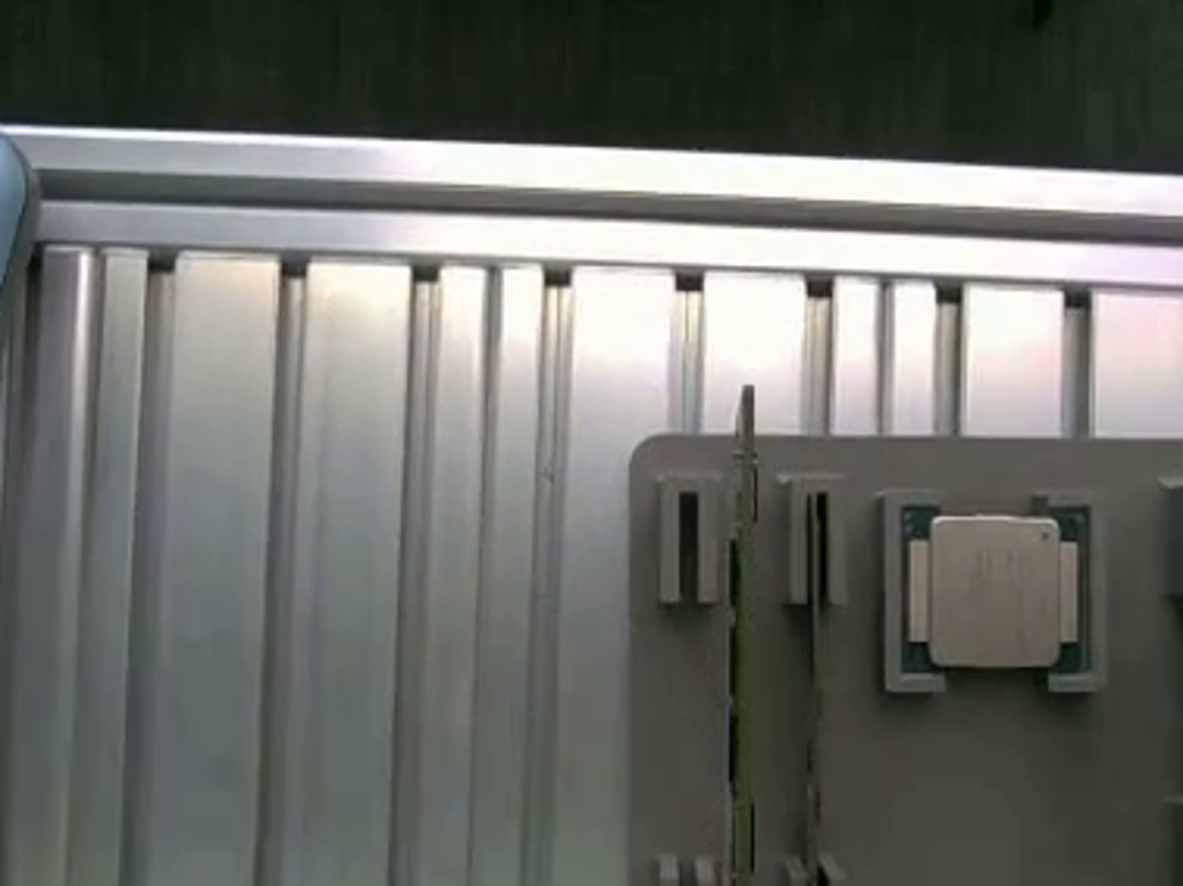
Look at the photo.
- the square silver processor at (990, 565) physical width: 39 mm
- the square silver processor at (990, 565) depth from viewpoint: 353 mm
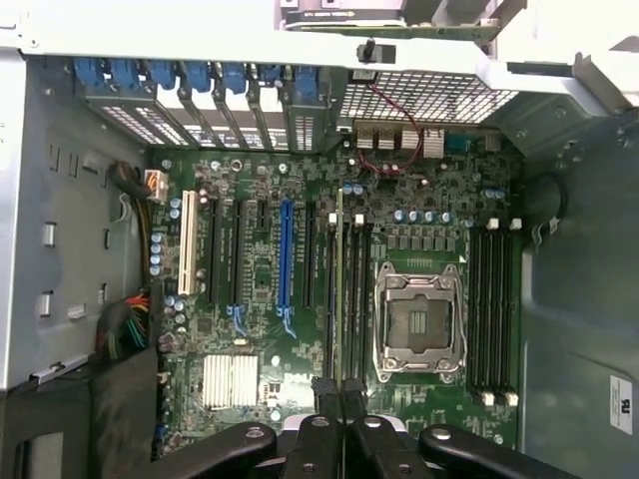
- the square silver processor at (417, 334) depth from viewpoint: 337 mm
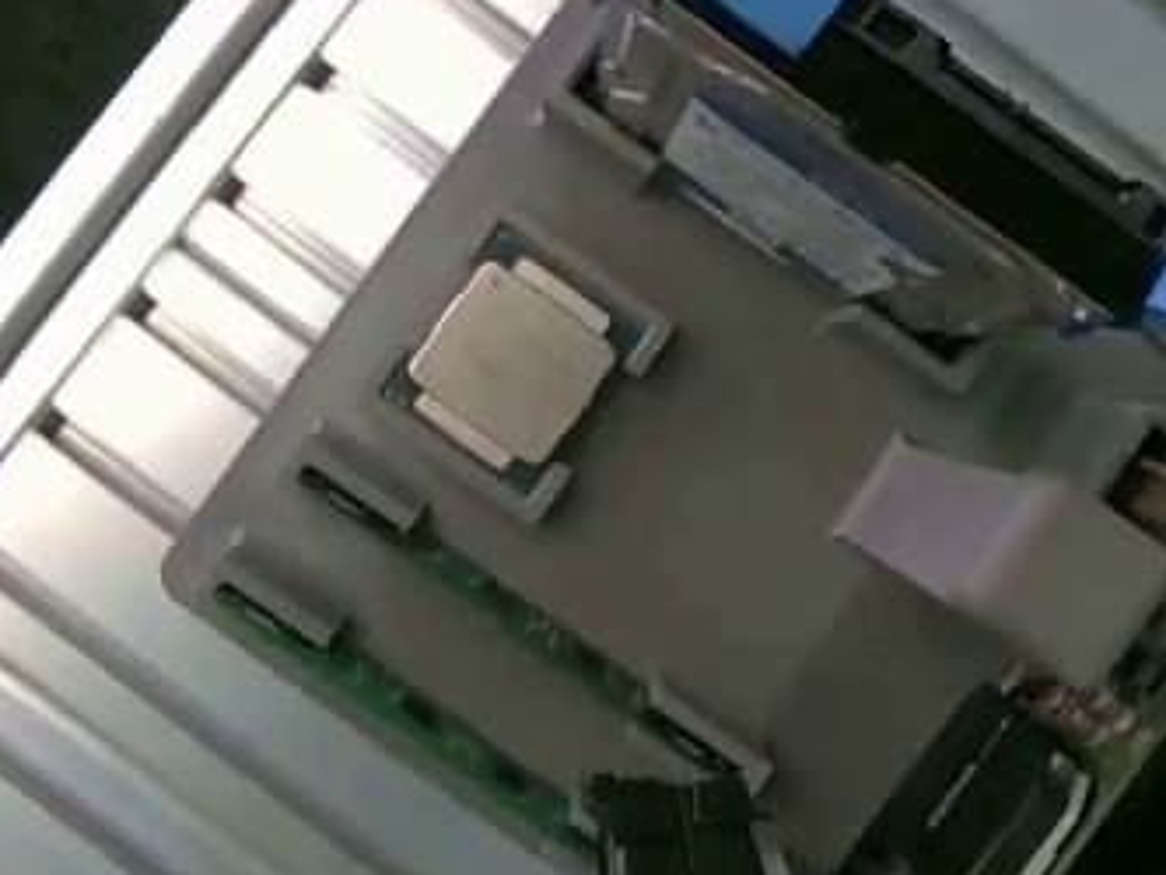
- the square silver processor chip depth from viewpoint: 357 mm
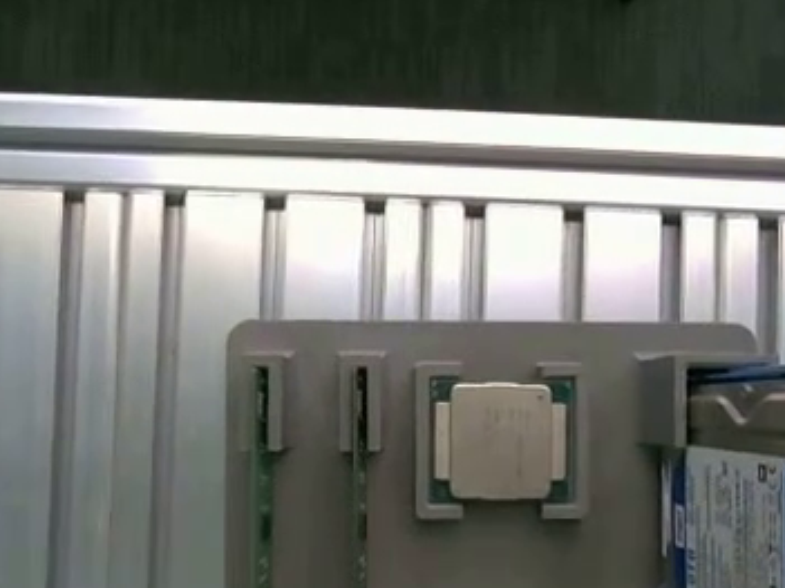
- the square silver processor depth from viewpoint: 329 mm
